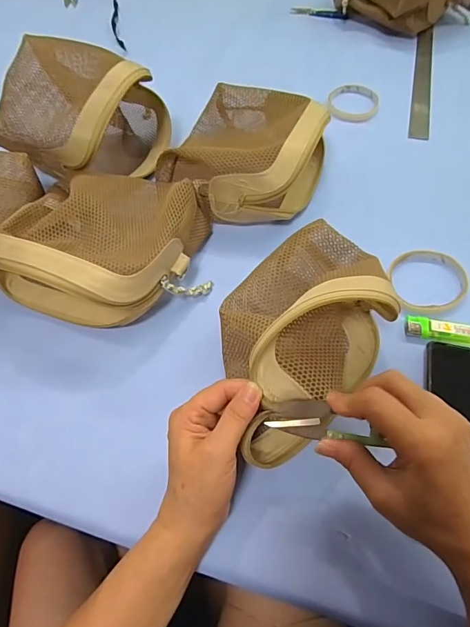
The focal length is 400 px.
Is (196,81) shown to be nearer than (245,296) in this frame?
No

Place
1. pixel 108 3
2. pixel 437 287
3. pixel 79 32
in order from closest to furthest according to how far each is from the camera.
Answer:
pixel 437 287
pixel 79 32
pixel 108 3

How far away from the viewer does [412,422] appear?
9.08 inches

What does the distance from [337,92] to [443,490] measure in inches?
24.22

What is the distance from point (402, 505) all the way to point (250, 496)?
0.420 ft

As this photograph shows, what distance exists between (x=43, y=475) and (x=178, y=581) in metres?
0.149

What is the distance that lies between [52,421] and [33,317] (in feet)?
0.392

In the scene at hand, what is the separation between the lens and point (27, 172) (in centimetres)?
46.1

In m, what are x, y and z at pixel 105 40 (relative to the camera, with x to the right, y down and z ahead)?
(-0.240, -0.511, 0.746)

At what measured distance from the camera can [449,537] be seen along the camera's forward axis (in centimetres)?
22.6

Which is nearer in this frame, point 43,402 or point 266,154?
point 43,402

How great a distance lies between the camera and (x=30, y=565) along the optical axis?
516 mm

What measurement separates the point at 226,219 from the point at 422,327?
24.9 cm

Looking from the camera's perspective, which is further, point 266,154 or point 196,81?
point 196,81

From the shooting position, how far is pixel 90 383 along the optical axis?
0.385 m

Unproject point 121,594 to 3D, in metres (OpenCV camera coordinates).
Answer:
(-0.072, 0.179, 0.262)

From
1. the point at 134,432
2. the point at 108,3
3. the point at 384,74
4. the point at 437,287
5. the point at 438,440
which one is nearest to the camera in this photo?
the point at 438,440

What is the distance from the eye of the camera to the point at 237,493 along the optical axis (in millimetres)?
325

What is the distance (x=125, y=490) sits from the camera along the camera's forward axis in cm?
34.8

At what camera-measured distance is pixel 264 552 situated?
30.6cm

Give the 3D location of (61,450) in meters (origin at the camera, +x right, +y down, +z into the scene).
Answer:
(-0.149, 0.118, 0.356)

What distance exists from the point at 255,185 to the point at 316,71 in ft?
1.323

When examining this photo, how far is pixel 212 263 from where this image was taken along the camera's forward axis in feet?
1.507
